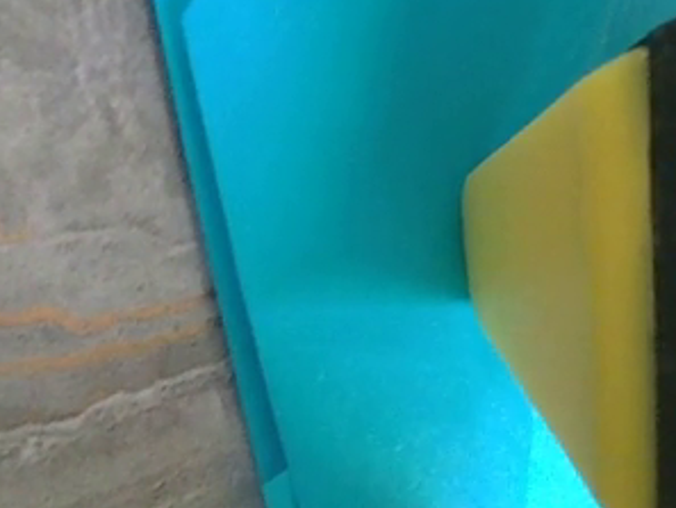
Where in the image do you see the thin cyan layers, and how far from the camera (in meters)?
(372,171), 0.093 meters

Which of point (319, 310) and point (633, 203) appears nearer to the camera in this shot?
point (633, 203)

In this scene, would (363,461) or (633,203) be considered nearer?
(633,203)

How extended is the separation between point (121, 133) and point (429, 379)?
1.68 inches

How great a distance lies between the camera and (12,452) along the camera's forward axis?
75mm

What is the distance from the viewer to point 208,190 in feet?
0.274

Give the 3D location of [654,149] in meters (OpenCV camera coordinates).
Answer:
(0.022, -0.007, 0.060)

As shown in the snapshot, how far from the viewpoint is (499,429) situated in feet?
0.351

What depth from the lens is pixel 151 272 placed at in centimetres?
8.1

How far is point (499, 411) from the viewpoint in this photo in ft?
0.351

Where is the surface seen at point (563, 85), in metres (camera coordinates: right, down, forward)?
(0.028, -0.021, 0.110)

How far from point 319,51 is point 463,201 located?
0.023 m

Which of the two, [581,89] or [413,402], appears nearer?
[581,89]

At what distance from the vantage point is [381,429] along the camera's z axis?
0.315 feet

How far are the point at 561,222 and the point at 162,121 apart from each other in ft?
0.117

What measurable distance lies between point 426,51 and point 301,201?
0.89 inches

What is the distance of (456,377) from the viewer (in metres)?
0.102

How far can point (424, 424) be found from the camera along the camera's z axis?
0.100 m
